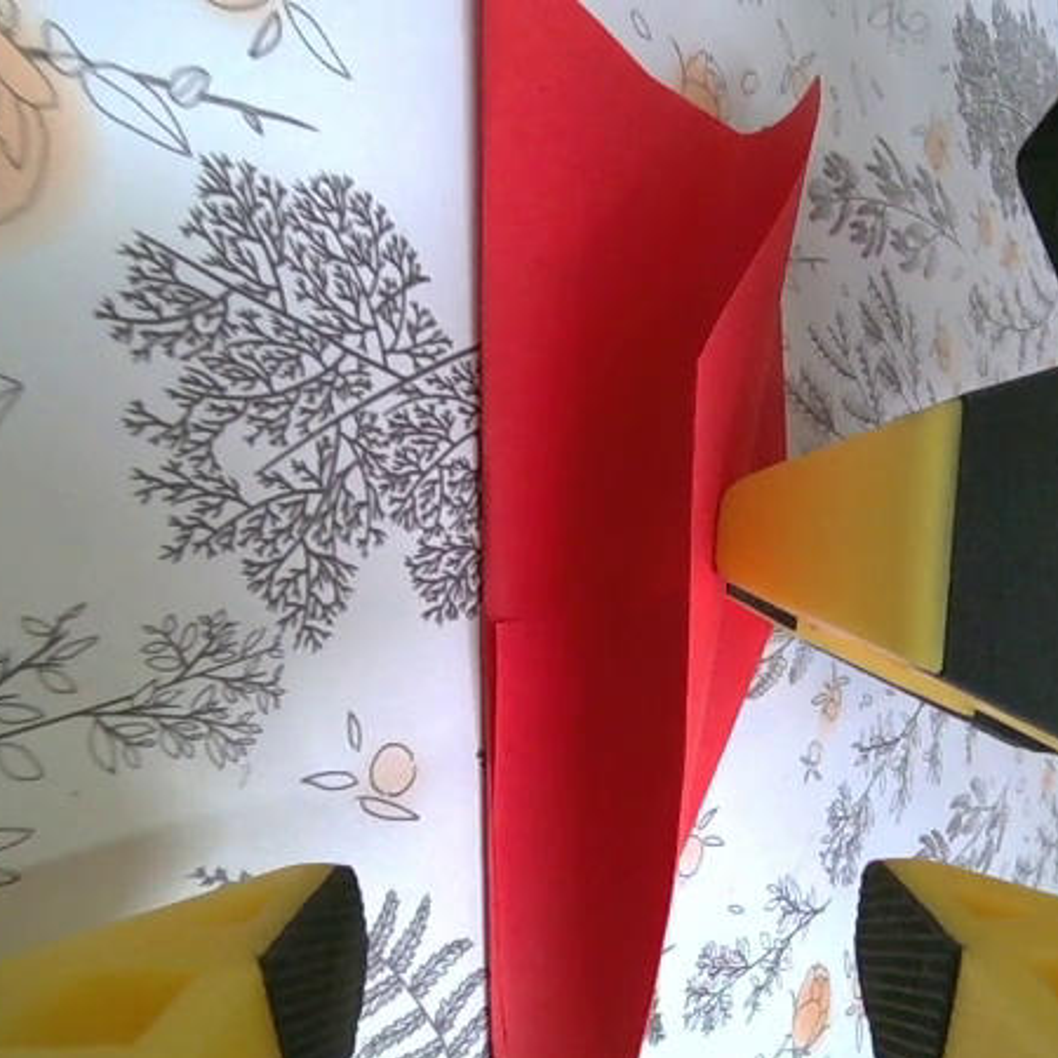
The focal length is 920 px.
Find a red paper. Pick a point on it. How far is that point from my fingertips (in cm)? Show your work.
Where the fingertips would meet: pixel (611, 900), depth ≈ 9.4 cm
Red paper: pixel (635, 217), depth ≈ 15.7 cm
Forward = object depth - fingertip depth = 15.7 - 9.4 = 6.3 cm
Right of the fingertips ≈ 0.5 cm
Down from the fingertips ≈ -9.4 cm
Distance = √(forward² + right² + down²) = √(6.3² + 0.5² + (-9.4)²) = 11.3 cm
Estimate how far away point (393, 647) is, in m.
0.124
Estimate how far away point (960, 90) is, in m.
0.308
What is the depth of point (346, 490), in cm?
11.9
